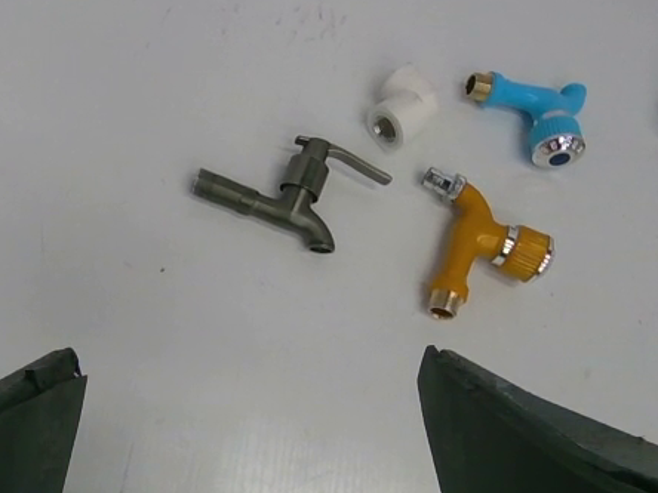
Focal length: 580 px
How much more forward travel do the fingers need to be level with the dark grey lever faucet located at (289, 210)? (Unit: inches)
8.5 in

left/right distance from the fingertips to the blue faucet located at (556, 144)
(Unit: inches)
9.1 in to the right

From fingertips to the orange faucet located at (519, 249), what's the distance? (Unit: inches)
12.7 in

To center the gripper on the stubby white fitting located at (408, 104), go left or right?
right

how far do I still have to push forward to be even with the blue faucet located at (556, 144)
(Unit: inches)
11.4 in

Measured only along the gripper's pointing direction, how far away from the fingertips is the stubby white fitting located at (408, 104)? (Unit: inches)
11.6 in

